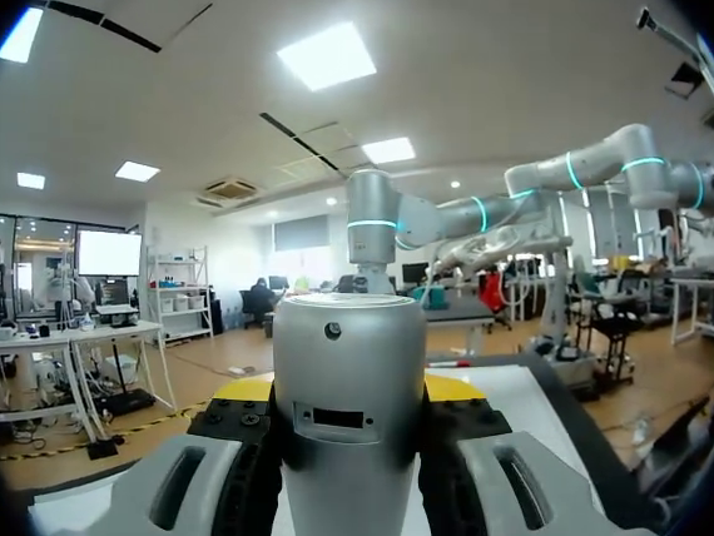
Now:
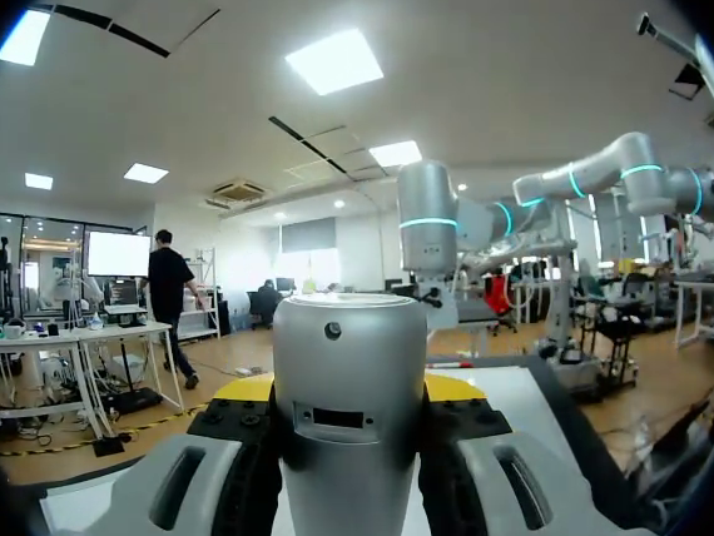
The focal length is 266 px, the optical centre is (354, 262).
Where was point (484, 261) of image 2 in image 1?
[478, 257]
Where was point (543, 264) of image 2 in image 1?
[537, 261]
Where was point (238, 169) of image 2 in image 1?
[230, 167]
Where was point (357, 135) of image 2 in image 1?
[350, 132]
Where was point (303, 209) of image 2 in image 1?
[296, 207]
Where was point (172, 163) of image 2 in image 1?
[163, 160]
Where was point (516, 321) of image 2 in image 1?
[511, 318]
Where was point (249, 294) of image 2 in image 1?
[242, 293]
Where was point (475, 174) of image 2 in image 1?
[468, 171]
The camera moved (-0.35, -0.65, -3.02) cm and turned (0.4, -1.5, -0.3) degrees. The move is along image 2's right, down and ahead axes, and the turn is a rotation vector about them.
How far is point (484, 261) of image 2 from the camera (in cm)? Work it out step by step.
In image 1: (478, 257)
Lens distortion: too large to triangulate
Depth by eye ~ 155.2 cm
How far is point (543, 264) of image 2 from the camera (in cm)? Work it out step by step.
In image 1: (537, 261)
Lens distortion: too large to triangulate
Depth by eye ~ 379.4 cm
